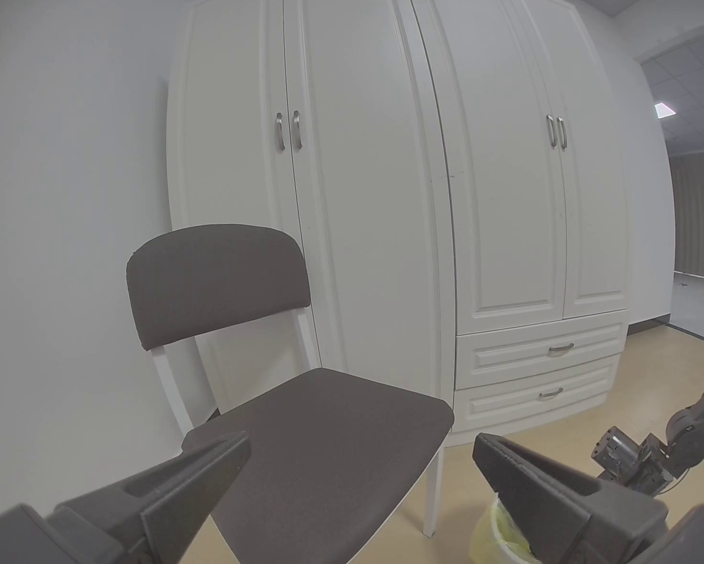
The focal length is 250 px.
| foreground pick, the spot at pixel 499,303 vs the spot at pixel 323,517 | the spot at pixel 323,517 |
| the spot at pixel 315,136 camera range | 24.0 inches |
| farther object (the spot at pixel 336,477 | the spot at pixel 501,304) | the spot at pixel 501,304 |
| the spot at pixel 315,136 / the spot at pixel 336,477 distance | 28.6 inches |
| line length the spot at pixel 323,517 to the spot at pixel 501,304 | 27.1 inches |
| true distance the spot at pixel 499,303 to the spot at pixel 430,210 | 13.2 inches |
